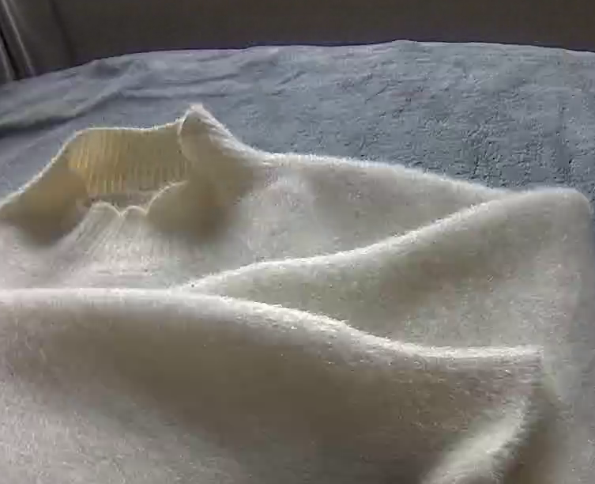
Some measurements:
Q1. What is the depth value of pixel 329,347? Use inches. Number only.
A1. 6.5

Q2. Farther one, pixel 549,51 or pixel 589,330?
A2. pixel 549,51

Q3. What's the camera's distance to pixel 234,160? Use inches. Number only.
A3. 11.0

